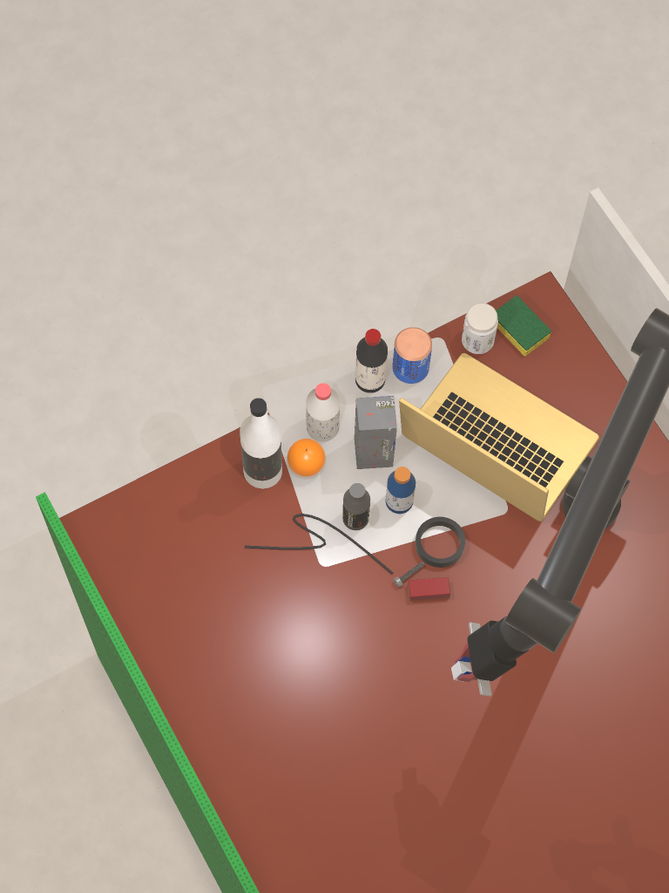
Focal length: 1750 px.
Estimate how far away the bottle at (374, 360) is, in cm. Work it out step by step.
Physical span ≈ 5.7 cm
Endpoints: (356, 360), (386, 361)
Span in pixels = sqrt((386 - 356)^2 + (361 - 360)^2) = 30 px
Depth = focal length * physical span / span in pixels = 1750 * 5.7 / 30 = 332.5 cm
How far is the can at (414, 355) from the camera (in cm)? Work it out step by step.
Physical span ≈ 7.1 cm
Endpoints: (394, 353), (430, 357)
Span in pixels = sqrt((430 - 394)^2 + (357 - 353)^2) = 36 px
Depth = focal length * physical span / span in pixels = 1750 * 7.1 / 36 = 345.1 cm
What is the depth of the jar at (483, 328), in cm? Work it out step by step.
Physical span ≈ 6.5 cm
Endpoints: (463, 325), (496, 331)
Span in pixels = sqrt((496 - 463)^2 + (331 - 325)^2) = 34 px
Depth = focal length * physical span / span in pixels = 1750 * 6.5 / 34 = 334.6 cm
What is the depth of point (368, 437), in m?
3.283
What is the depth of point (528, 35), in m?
4.957
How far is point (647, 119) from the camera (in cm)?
484.6
